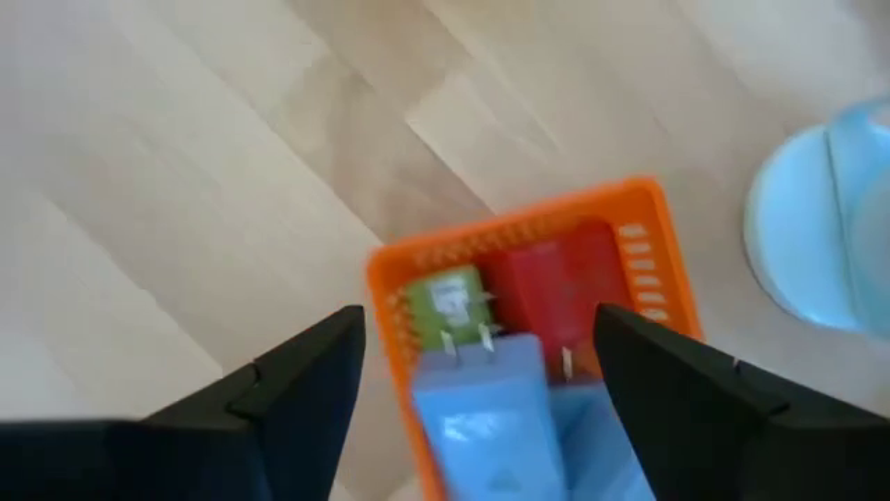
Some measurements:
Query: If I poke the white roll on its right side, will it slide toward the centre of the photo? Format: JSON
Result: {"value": "yes"}
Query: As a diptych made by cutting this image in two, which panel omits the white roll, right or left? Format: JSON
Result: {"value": "left"}
